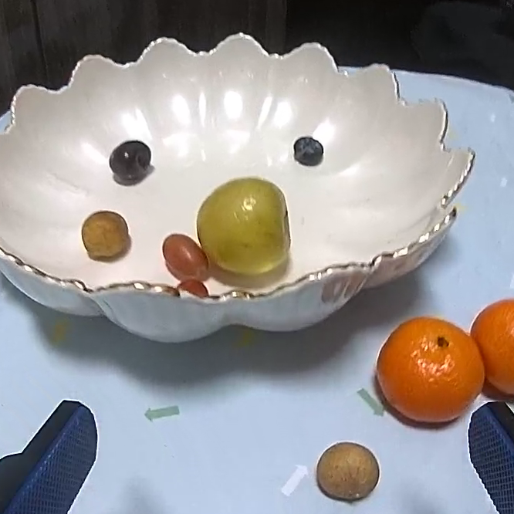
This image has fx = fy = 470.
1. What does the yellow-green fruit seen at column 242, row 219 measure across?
Looks like 4.4 centimeters.
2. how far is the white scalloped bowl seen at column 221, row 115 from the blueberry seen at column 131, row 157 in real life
roughly 9.0 centimeters
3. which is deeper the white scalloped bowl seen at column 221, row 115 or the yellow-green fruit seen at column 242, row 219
Looks like the white scalloped bowl.
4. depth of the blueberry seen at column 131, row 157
Looks like 28.8 centimeters.
